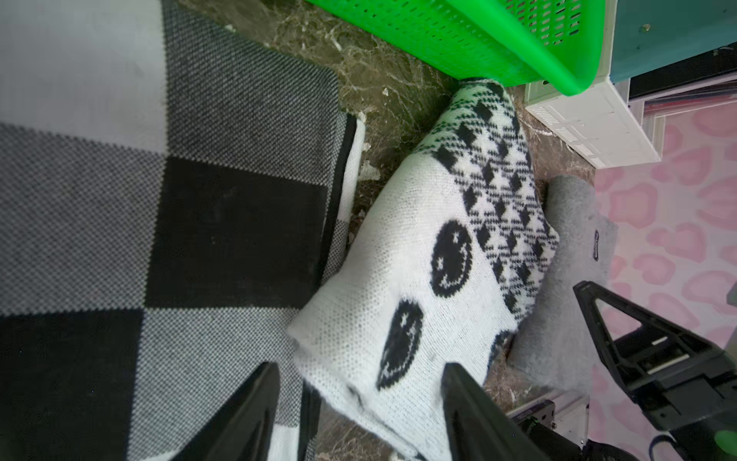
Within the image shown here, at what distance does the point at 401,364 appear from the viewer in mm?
183

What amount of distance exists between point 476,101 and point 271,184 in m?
0.200

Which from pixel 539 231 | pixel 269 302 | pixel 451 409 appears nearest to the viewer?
pixel 451 409

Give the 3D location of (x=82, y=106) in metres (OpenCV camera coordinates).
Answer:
(-0.132, -0.055, 0.122)

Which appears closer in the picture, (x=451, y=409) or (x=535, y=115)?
(x=451, y=409)

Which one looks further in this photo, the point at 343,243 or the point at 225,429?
the point at 343,243

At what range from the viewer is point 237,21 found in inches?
6.63

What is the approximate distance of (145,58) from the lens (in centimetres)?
13.4

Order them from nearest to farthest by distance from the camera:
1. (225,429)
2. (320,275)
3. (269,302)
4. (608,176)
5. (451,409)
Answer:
1. (225,429)
2. (451,409)
3. (269,302)
4. (320,275)
5. (608,176)

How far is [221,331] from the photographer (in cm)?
15.5

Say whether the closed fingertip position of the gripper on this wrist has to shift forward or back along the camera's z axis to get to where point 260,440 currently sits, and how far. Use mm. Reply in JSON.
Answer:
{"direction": "back", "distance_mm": 18}

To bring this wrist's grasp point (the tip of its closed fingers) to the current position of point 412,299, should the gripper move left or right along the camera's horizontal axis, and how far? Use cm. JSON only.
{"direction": "right", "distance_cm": 3.7}

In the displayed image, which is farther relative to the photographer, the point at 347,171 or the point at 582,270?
the point at 582,270

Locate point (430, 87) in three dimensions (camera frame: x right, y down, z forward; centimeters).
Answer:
(7.2, -13.8, 26.7)

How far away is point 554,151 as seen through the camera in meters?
0.439

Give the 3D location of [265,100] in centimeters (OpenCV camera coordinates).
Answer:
(-6.1, -7.7, 16.3)

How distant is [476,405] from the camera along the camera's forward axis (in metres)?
0.073

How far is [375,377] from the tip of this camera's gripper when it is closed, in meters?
0.077

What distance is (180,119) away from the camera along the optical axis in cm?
14.1

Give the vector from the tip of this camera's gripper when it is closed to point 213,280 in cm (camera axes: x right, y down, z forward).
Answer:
(-8.8, -2.2, 5.7)

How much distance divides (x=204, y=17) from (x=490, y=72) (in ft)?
0.768

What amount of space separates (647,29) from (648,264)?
0.497m

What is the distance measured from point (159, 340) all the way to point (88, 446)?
51 mm

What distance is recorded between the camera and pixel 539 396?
1.417 ft

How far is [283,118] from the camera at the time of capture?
0.168 m

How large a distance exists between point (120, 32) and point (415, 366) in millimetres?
257

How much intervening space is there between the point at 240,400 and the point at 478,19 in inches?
8.74
